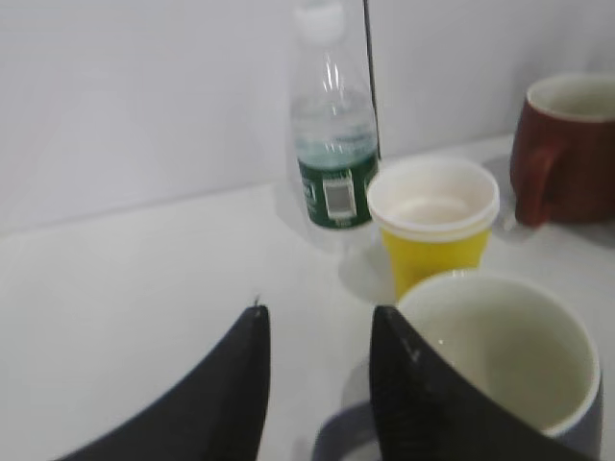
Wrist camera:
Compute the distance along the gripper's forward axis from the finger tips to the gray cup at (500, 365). 3.4 in
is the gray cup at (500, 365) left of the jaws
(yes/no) no
